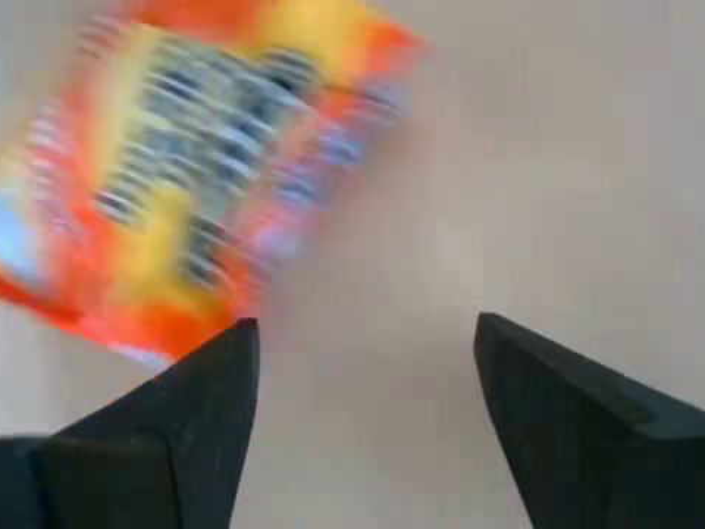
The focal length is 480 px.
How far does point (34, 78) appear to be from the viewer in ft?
0.547

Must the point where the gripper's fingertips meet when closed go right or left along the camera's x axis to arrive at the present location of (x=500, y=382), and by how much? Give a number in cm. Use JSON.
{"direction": "right", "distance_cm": 2.6}

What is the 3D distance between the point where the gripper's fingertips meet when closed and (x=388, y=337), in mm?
25

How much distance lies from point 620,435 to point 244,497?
101 mm

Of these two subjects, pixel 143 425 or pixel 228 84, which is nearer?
pixel 143 425

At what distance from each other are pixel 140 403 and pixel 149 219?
3.22 inches

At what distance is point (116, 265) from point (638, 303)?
0.470ft

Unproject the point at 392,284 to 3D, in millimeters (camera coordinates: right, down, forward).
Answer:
(11, 6, 137)

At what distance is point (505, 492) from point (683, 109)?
4.51 inches

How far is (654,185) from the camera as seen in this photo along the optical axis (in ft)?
0.442

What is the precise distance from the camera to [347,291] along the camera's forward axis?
5.43 inches

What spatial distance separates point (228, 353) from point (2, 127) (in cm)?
14.8

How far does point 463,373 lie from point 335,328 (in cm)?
3.7

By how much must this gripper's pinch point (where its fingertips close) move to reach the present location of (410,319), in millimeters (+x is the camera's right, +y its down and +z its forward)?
(13, -3, 25)

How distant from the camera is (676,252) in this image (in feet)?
0.428

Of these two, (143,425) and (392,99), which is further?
(392,99)

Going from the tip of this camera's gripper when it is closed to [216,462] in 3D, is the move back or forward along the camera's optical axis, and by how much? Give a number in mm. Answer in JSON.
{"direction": "back", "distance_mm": 36}

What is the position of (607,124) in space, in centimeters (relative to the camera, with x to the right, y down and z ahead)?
(7.2, -4.0, 14.0)

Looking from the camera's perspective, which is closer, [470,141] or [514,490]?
[514,490]

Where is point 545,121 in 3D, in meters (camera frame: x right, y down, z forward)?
(0.055, -0.041, 0.142)

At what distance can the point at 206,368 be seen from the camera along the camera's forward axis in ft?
0.252

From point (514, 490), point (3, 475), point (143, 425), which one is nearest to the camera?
point (3, 475)

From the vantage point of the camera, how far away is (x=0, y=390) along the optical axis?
0.470 ft

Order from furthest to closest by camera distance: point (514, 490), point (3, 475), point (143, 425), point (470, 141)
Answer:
point (470, 141) → point (514, 490) → point (143, 425) → point (3, 475)

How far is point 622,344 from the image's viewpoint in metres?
0.127

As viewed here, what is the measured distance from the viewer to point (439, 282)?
136 mm

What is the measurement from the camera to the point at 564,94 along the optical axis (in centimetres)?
14.3
